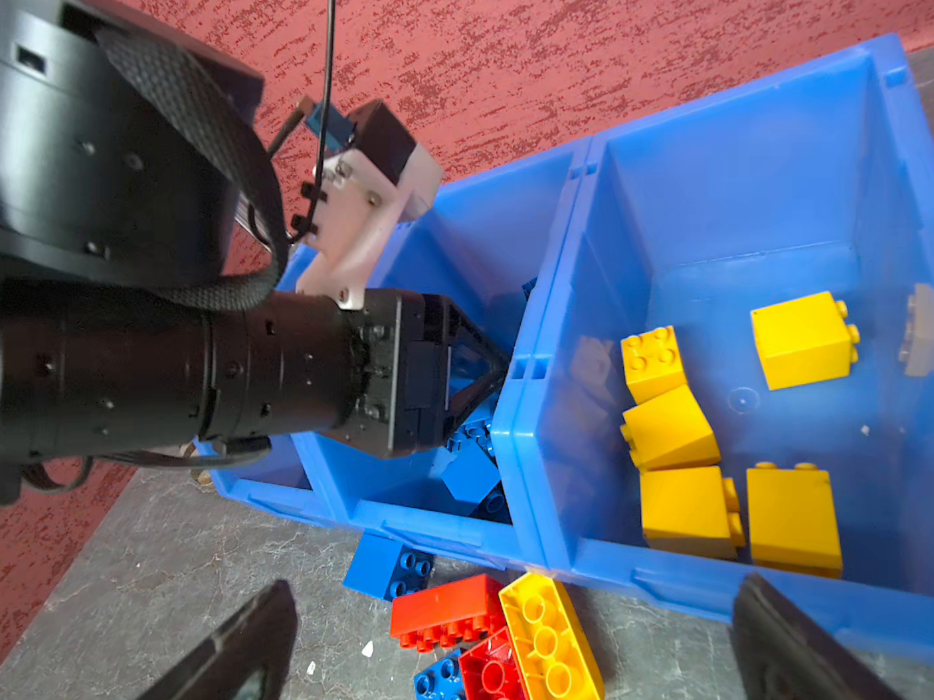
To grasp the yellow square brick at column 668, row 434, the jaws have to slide right.
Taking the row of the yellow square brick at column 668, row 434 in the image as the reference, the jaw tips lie below it.
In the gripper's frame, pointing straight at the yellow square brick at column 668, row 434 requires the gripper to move down.
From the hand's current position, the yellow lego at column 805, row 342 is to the right.
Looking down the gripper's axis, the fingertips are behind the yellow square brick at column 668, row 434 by 13.4 centimetres.
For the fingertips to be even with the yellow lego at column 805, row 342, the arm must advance 14.9 centimetres.
